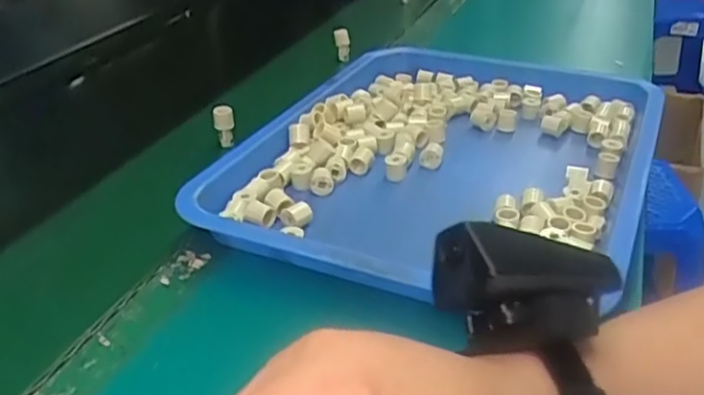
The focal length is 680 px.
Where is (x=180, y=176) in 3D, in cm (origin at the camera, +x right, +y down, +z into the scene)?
(-18.6, -2.3, 74.5)

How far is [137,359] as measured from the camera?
1.465 ft

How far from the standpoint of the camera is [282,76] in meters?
1.016

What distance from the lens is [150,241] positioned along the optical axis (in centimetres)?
77.8

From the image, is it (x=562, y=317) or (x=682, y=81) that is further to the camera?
(x=682, y=81)

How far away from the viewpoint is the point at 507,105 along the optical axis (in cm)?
71.7

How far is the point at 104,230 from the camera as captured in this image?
2.530 ft

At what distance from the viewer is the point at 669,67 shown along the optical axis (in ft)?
8.303

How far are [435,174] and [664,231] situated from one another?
2.131 feet

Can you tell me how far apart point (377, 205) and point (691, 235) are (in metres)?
0.722

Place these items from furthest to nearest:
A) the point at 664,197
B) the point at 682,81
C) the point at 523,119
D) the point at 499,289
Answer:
the point at 682,81 > the point at 664,197 > the point at 523,119 > the point at 499,289

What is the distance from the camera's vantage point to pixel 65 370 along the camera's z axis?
0.444 metres

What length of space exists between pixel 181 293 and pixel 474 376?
345 mm

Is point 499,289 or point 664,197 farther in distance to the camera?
point 664,197

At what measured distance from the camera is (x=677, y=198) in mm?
1184

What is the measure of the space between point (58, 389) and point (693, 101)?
1.863m

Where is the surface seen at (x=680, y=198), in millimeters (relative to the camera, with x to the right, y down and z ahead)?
(582, 3, 1187)

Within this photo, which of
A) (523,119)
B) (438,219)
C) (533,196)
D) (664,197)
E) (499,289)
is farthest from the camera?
(664,197)

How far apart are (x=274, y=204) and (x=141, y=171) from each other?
0.797ft

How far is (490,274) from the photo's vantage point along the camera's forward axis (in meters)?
0.218

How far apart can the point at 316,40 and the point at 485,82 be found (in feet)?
0.942

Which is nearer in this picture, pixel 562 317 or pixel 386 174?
pixel 562 317

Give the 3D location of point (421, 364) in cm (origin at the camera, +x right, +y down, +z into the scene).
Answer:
(2.0, 4.8, 19.5)
